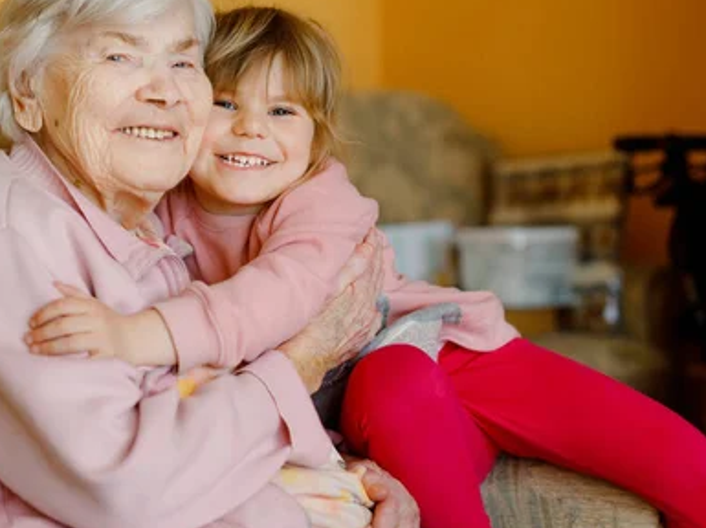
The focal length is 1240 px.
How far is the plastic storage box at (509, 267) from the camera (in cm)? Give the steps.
Edges: (458, 261), (578, 261)
Real size: about 32.4 cm
Apparent size = 578 - 458 = 120 px
Depth = focal length * real size / apparent size = 1240 * 32.4 / 120 = 334.8 cm
